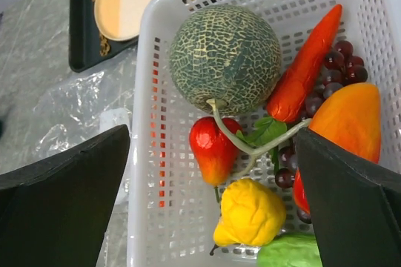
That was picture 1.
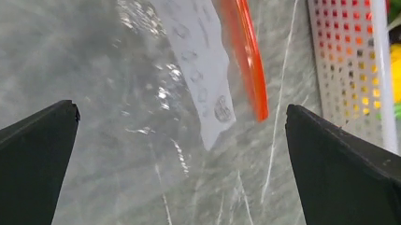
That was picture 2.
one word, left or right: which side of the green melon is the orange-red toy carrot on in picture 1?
right
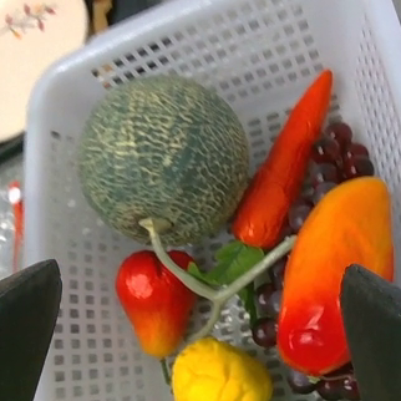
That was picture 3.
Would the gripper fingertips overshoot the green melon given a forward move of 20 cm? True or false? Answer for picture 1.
true
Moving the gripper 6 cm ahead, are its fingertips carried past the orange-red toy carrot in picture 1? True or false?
false
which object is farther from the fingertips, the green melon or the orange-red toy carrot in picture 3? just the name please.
the orange-red toy carrot
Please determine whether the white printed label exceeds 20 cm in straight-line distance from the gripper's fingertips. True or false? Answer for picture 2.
false
